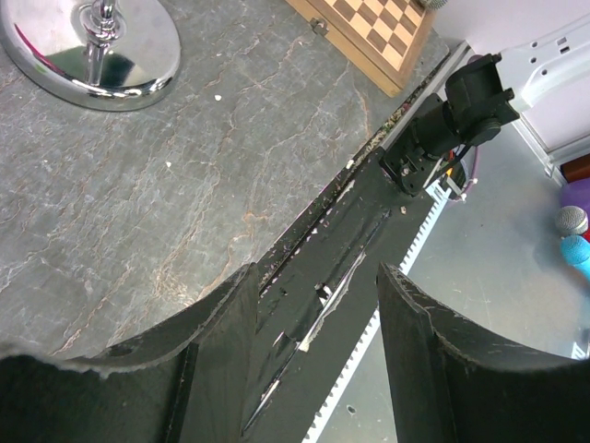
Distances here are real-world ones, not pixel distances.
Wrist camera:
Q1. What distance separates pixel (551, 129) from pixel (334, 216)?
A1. The distance from pixel (551, 129) to pixel (334, 216) is 0.569 m.

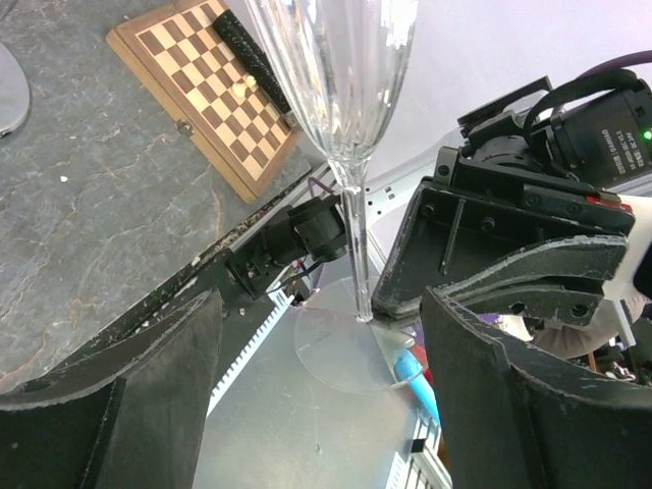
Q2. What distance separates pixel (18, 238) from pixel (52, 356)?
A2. The distance from pixel (18, 238) to pixel (52, 356) is 0.113 m.

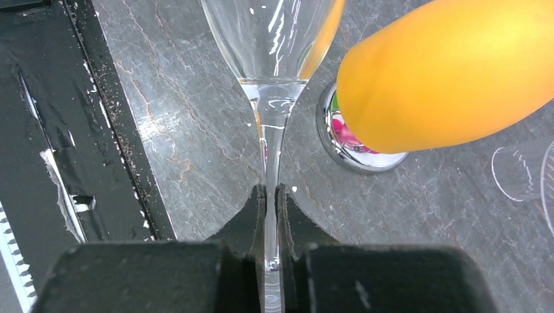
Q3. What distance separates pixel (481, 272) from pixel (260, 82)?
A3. The distance from pixel (481, 272) to pixel (260, 82) is 0.480 m.

